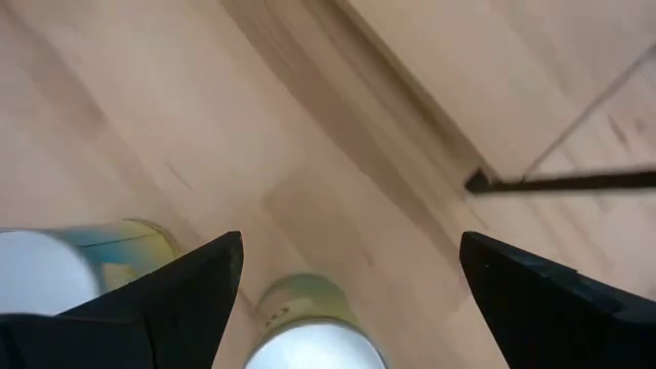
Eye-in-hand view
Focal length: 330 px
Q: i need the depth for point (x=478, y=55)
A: 8.1in
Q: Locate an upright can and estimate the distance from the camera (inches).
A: (x=315, y=338), 4.7in
